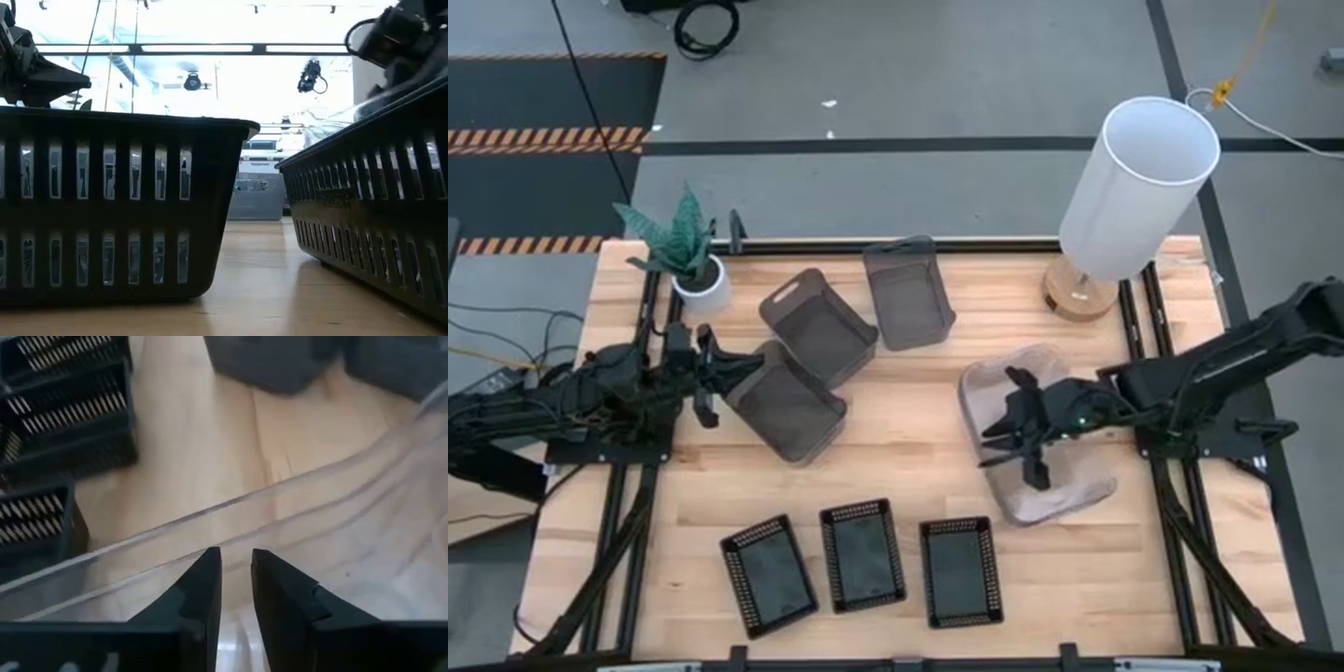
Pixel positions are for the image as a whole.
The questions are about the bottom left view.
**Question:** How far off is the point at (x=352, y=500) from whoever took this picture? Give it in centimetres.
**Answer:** Roughly 24.1 cm.

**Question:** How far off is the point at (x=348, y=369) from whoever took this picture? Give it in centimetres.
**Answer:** Roughly 32.1 cm.

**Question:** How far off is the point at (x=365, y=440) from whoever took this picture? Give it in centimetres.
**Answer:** Roughly 27.3 cm.

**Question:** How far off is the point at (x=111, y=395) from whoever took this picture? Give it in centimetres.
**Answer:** Roughly 32.6 cm.

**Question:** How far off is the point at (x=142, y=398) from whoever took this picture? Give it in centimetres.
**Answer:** Roughly 35.1 cm.

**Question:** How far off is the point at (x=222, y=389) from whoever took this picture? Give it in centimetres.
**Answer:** Roughly 34.1 cm.

